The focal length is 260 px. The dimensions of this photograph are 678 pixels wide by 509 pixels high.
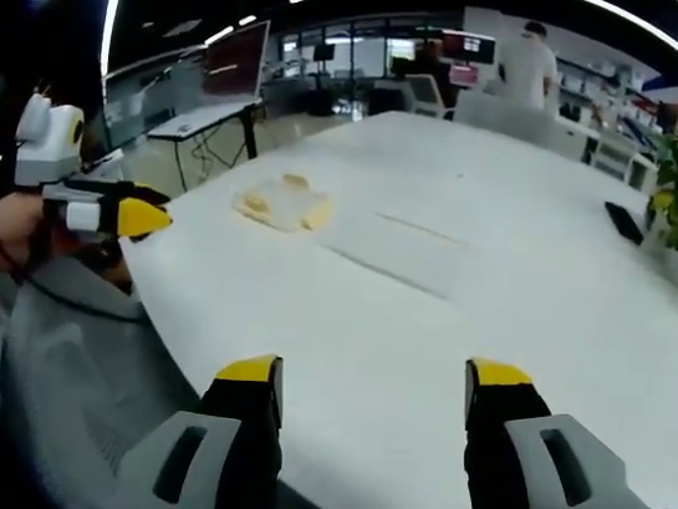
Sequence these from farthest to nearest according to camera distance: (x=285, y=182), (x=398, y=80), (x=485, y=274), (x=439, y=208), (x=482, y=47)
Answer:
(x=398, y=80) > (x=482, y=47) > (x=285, y=182) > (x=439, y=208) > (x=485, y=274)

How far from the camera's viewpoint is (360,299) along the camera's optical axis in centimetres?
28.5

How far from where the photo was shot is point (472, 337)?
0.231 metres

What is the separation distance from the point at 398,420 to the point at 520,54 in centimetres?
274.8

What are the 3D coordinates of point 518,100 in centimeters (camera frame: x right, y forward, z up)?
(155.7, 164.9, 138.2)

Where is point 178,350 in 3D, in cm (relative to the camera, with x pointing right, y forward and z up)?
(-18.1, 24.1, -10.6)

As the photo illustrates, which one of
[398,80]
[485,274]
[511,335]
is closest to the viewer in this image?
[511,335]

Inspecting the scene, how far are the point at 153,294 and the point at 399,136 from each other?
0.767 metres

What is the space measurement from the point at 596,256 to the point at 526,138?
809 millimetres

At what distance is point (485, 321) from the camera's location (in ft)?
0.796

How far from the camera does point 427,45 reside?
1.926 m

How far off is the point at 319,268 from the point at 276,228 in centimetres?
11.4

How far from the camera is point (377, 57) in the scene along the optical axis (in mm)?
4041

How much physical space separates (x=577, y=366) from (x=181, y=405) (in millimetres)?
406

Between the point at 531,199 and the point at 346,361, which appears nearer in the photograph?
the point at 346,361

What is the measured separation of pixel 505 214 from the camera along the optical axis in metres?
0.391

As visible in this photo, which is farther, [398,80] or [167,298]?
[398,80]

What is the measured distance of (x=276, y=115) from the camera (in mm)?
4424

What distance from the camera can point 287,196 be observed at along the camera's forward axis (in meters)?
0.463

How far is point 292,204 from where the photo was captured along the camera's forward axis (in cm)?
43.6

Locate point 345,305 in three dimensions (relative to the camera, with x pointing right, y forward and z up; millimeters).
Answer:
(6, 280, -55)

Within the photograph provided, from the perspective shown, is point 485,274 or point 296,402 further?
point 485,274

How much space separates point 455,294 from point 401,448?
18.0cm
